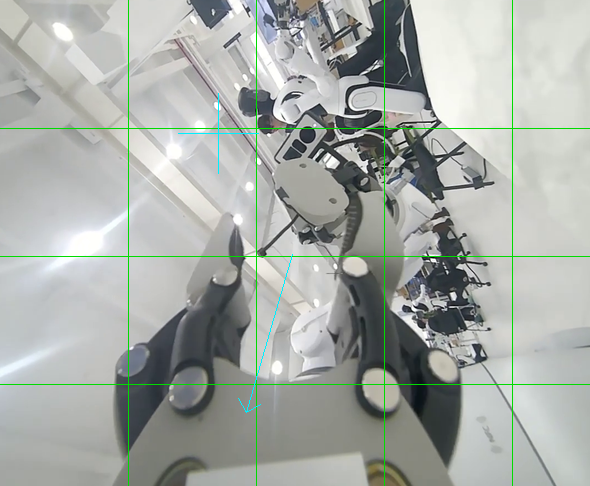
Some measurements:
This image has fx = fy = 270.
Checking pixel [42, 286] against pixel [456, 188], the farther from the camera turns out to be pixel [42, 286].
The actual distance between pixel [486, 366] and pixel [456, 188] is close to 2.22 meters.
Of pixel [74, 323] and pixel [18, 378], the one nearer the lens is pixel [18, 378].
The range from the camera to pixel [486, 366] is 0.43 meters.
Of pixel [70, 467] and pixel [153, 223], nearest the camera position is pixel [70, 467].
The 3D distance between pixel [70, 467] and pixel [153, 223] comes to 3.73 meters.
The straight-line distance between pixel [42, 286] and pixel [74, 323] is 0.71 meters.
